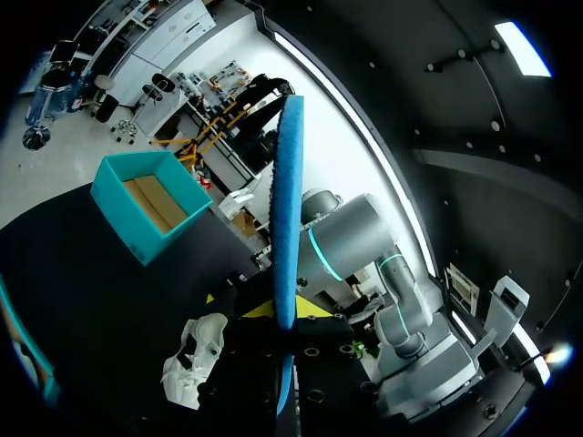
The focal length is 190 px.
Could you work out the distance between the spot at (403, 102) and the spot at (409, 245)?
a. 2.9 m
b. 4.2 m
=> a.
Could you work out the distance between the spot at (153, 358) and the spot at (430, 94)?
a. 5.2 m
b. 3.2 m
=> b.
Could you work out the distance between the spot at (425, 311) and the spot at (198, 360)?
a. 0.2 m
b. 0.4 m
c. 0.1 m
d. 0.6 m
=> d.
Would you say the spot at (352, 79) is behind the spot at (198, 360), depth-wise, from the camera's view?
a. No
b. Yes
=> b.
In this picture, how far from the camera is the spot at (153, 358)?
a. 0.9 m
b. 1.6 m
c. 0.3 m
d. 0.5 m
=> c.
